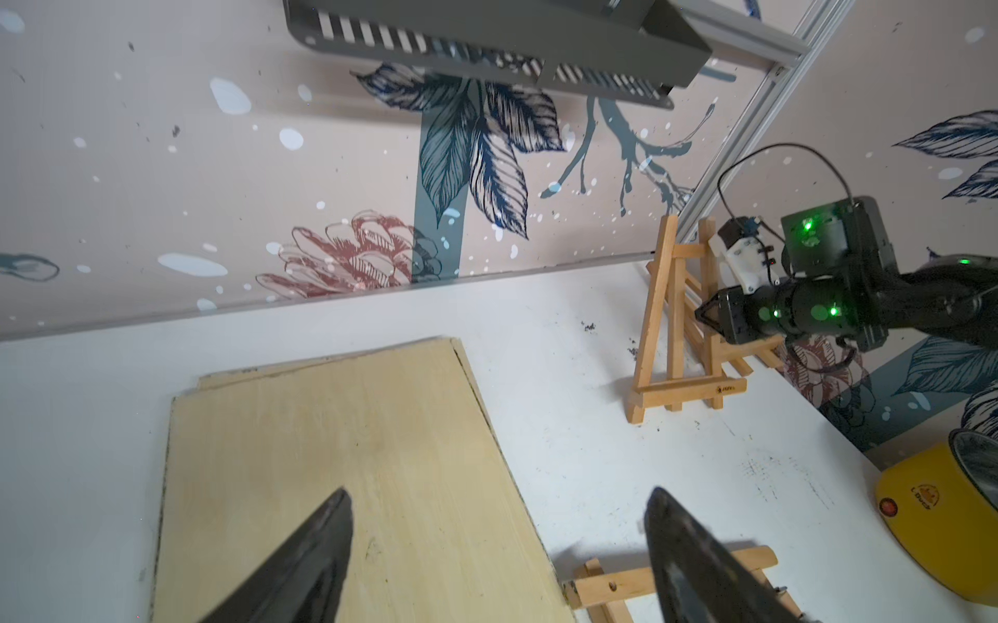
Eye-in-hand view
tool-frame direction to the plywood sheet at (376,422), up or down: Down.
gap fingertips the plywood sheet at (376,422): 32 cm.
